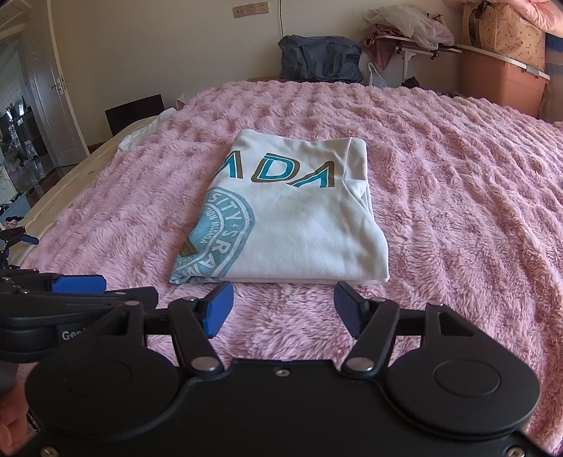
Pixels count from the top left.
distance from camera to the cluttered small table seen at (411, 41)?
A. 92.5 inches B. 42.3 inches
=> B
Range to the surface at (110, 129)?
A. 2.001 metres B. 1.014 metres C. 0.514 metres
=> A
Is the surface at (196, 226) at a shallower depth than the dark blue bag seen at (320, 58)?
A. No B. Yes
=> B
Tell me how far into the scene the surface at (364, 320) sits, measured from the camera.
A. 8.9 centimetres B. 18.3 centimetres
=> A
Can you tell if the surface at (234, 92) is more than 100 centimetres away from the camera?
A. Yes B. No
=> B
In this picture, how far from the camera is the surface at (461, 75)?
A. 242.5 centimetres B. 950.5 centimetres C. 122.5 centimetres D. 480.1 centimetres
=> C
